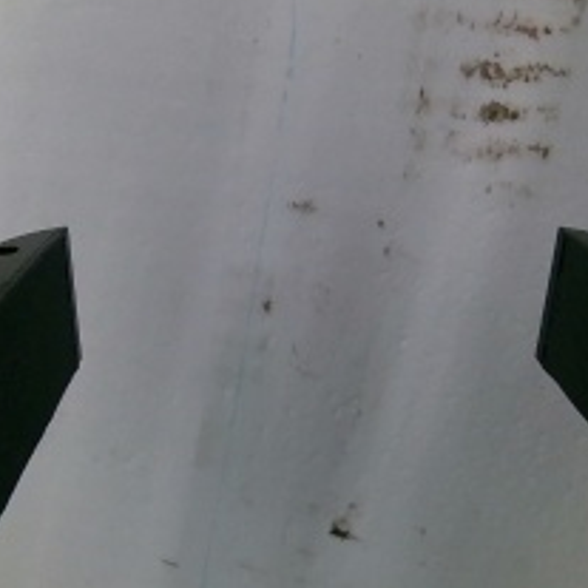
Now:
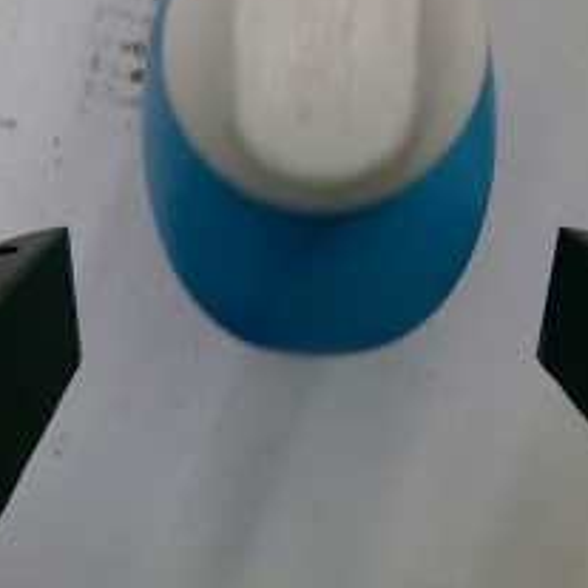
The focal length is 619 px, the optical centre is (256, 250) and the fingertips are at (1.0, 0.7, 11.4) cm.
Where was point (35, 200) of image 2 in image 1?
[360, 309]
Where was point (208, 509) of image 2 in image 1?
out of view
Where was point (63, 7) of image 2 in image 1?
[360, 20]
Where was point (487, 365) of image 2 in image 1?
out of view
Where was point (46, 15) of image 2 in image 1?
[336, 37]
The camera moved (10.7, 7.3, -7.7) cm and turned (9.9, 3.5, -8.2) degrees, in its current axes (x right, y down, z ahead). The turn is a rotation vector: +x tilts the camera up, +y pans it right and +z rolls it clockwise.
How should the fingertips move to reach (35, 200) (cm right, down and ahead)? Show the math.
Match in image 1: (360, 309)
Lens distortion: small
With the camera's turn undone = (360, 309) rotated by (-9.9, -3.5, 8.2) degrees = (307, 431)
Disparity in x = 307 - 35 = 272 px
Pixels from centre = 307 - 256 = 51 px
Depth = (focal length × move right - pixels from centre × move ahead) / disparity = (619 × 10.7 - 51 × (-7.7)) / 272 = (6623.3 - (-392.7)) / 272 = 7016 / 272 = 25.8 cm
Right of the camera = (x - centre x) × depth / focal length = (35 - 256) × 25.8 / 619 = -9.2 cm
Down from the camera = (y - centre y) × depth / focal length = (200 - 250) × 25.8 / 619 = -2.1 cm
Offset = (right, down, depth) - fingertips = (-9.2, -2.1, 25.8) - (1.0, 0.7, 11.4) = (-10.2, -2.8, 14.4) cm
Is that point where the fingertips would close? no
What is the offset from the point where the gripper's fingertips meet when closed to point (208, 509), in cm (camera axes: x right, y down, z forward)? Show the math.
Match in image 1: out of view, so can't triangulate
Depth by eye ≈ 24.4 cm
Right of the camera = (x - centre x) × depth / focal length = (208 - 256) × 24.4 / 619 = -1.9 cm
Down from the camera = (y - centre y) × depth / focal length = (509 - 250) × 24.4 / 619 = 10.2 cm
Offset = (right, down, depth) - fingertips = (-1.9, 10.2, 24.4) - (1.0, 0.7, 11.4) = (-2.9, 9.5, 13.0) cm
Is that point where the fingertips would close? no
